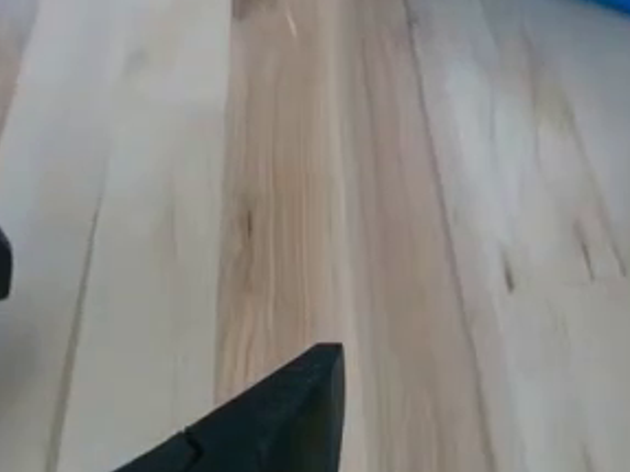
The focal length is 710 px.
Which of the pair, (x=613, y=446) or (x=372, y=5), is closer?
(x=613, y=446)

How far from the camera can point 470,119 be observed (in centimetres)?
26.5

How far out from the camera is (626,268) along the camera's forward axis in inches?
8.54

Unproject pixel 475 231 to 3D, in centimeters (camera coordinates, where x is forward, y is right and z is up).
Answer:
(23.5, 5.4, 0.2)

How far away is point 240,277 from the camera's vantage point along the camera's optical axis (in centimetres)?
24.1

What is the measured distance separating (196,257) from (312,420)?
0.545 ft

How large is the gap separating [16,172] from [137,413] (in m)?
0.116

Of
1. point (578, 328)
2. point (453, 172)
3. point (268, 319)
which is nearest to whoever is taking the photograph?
point (578, 328)

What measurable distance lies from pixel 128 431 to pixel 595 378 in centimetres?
13.7

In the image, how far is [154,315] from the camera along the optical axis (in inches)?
9.38

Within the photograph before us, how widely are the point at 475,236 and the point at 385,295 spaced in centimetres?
3.7

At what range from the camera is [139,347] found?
23.2 cm

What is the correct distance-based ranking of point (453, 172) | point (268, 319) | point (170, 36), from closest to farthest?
point (268, 319) → point (453, 172) → point (170, 36)

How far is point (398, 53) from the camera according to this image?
29.2 cm

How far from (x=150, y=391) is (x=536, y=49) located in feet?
0.637

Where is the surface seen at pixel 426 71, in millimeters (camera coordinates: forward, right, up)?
(284, 46, 66)

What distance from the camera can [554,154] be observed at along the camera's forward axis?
0.249 meters

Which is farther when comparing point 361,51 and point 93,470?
point 361,51

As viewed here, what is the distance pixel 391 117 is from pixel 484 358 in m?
0.106

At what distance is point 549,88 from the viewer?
268 mm

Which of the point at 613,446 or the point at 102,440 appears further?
the point at 102,440

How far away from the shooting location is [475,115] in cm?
26.6

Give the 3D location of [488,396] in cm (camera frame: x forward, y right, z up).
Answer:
(20.1, 5.0, -4.7)
